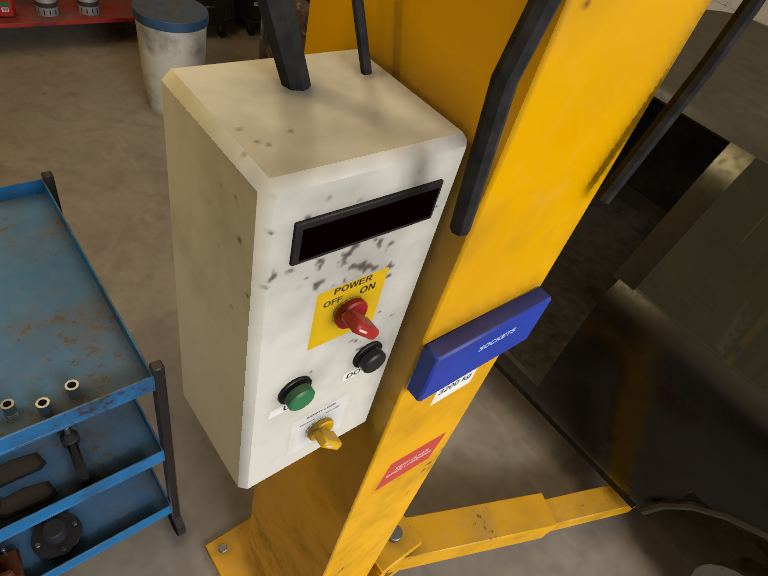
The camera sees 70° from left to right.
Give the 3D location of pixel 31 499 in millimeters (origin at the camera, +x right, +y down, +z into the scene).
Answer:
(-775, 465, 1216)

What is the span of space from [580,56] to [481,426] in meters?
1.930

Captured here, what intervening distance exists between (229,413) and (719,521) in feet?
7.364

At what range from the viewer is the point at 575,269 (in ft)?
8.502

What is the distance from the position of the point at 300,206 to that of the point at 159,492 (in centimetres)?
151.6

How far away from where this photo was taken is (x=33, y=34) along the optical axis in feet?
11.413

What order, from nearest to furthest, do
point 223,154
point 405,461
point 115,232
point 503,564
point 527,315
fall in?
point 223,154, point 527,315, point 405,461, point 503,564, point 115,232

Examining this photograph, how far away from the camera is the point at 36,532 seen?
1.452 m

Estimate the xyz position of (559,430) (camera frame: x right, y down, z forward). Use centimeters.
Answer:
(62.8, 51.0, 197.6)

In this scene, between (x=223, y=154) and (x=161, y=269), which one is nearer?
(x=223, y=154)

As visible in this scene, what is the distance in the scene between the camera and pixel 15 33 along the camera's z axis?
3441 mm

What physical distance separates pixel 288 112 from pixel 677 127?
9.719 ft

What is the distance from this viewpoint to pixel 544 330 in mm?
2262

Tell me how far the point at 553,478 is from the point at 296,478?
1.347 metres

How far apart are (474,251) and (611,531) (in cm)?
187.9

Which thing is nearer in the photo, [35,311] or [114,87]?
[35,311]

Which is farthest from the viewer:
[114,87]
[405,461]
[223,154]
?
[114,87]

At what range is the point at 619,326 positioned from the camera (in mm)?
1580

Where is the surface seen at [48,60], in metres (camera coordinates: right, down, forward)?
(-2.010, -1.363, 3.311)

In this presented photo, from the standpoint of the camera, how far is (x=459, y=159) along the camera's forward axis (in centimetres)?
44.6

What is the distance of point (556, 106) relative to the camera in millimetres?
423

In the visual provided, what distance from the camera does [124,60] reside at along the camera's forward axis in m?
3.499

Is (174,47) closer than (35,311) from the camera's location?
No
